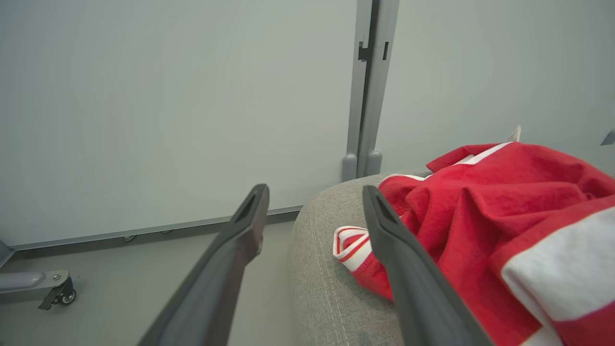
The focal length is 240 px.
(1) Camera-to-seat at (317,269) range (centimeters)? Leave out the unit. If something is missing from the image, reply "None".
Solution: 26.0
